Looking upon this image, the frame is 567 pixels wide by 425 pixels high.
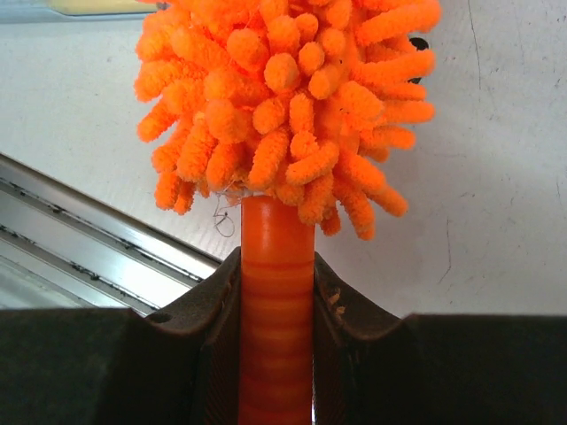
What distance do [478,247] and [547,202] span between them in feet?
0.143

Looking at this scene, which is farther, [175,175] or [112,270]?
[112,270]

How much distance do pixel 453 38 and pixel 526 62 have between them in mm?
42

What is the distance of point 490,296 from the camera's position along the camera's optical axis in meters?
0.198

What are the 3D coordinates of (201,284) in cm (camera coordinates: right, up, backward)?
(-2.4, -2.0, -10.3)

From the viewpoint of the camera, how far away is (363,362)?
5.1cm

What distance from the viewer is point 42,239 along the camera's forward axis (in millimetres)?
237

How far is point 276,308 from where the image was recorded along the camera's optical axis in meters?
0.108

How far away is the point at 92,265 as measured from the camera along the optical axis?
0.232 m

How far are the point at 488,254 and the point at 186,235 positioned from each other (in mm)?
180

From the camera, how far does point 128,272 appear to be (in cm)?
22.9

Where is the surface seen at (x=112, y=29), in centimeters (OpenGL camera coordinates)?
(-11.0, 12.1, -22.5)

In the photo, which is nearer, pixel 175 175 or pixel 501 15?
pixel 175 175

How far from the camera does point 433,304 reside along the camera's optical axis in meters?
0.202

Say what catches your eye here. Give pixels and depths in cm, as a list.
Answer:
- duster (283,106): 9.3 cm
- brushed metal rail (81,230): 23.4 cm

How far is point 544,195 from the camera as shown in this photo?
193 mm

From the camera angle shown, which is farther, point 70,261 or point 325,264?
point 70,261

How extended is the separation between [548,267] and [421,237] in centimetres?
7.0
